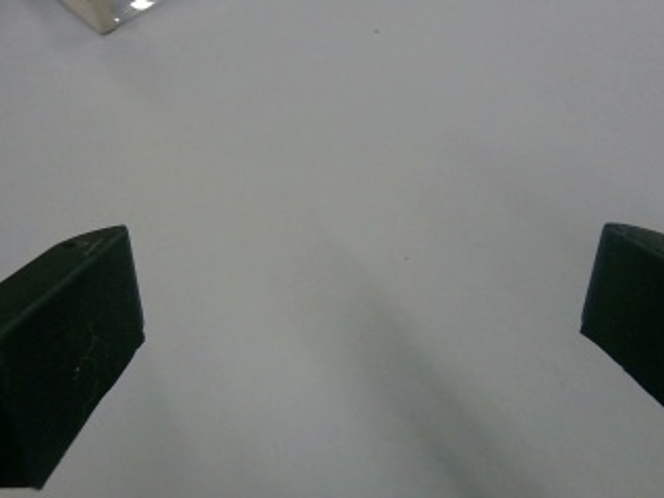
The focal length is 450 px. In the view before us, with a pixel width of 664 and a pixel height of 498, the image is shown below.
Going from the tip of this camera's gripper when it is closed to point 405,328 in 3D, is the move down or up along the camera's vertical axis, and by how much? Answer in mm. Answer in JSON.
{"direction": "down", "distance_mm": 24}

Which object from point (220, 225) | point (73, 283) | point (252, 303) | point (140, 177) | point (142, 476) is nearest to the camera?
point (73, 283)

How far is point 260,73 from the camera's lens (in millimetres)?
261

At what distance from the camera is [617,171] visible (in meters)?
0.199

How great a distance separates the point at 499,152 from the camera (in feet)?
0.697

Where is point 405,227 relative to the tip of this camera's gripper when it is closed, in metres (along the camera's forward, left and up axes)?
(0.084, -0.024, 0.016)

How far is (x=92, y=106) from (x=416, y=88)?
7.36 inches

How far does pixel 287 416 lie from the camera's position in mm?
161

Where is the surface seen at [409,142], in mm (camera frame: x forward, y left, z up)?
(221, -38, 52)

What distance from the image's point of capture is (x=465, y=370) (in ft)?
0.533

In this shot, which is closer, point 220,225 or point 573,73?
point 220,225

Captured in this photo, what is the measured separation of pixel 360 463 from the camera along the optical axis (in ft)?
0.495

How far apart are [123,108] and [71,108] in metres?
0.034

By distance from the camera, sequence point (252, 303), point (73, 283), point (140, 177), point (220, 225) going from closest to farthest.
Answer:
1. point (73, 283)
2. point (252, 303)
3. point (220, 225)
4. point (140, 177)

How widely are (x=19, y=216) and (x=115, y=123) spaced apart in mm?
71

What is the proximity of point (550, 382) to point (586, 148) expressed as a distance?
11.4 cm

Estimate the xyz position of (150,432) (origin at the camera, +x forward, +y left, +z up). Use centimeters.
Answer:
(16.4, 6.6, -6.7)

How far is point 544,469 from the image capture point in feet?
0.471

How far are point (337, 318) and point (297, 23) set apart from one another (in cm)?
19.9

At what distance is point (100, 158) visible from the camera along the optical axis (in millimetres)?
239

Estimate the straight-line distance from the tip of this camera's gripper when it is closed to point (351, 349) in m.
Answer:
0.067

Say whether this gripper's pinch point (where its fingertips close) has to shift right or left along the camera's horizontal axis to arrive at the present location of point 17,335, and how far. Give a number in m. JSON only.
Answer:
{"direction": "left", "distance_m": 0.049}

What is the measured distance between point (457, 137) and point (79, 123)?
0.687 ft

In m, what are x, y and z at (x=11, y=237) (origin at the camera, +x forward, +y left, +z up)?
(0.219, 0.157, 0.006)

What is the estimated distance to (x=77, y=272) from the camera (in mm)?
70

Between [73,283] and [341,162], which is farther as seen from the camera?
[341,162]

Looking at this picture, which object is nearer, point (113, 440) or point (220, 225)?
point (113, 440)
